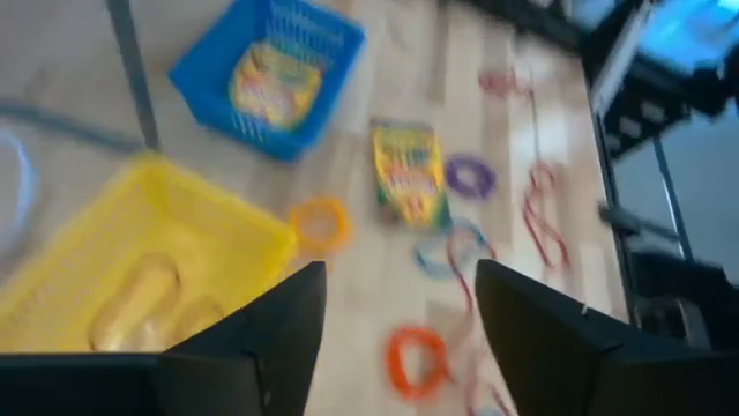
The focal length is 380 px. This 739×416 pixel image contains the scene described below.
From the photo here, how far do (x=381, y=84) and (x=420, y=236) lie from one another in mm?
181

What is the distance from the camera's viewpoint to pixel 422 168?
1.203ft

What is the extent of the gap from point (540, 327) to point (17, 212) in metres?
0.321

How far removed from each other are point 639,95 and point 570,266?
16.15 inches

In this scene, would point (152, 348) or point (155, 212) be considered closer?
point (152, 348)

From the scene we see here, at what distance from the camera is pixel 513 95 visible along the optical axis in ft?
1.606

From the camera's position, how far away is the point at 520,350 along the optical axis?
82mm

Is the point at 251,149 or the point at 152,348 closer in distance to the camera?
the point at 152,348

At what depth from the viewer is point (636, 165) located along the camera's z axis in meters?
2.016

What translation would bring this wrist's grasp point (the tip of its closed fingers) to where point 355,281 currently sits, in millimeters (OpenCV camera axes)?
(-24, 38, 197)

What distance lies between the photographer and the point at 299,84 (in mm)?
357

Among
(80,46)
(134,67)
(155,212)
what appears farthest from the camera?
(80,46)

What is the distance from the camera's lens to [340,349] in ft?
0.918

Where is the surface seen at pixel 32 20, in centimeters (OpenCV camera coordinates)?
(-28.3, -16.0, 31.0)

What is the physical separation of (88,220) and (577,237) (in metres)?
0.442

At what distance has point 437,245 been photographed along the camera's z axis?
1.140ft

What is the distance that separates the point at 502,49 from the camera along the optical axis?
52.8 cm

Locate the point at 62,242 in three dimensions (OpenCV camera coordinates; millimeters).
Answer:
(-167, 16, 200)

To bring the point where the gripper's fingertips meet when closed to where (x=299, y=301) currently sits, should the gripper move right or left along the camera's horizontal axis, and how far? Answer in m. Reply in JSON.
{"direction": "left", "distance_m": 0.025}

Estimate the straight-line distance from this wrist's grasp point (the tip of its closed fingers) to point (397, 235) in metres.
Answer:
0.230

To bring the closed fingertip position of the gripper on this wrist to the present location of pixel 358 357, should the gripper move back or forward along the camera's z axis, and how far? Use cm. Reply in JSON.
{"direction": "forward", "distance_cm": 17.2}

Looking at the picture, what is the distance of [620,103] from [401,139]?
0.486 meters

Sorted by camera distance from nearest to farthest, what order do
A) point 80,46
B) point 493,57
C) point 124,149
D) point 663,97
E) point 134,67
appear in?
point 134,67 → point 124,149 → point 80,46 → point 493,57 → point 663,97

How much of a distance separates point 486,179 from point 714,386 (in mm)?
374

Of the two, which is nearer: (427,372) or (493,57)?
(427,372)

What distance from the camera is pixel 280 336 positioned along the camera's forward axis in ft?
0.218

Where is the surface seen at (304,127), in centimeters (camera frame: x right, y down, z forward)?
(-5.9, -7.3, 32.6)
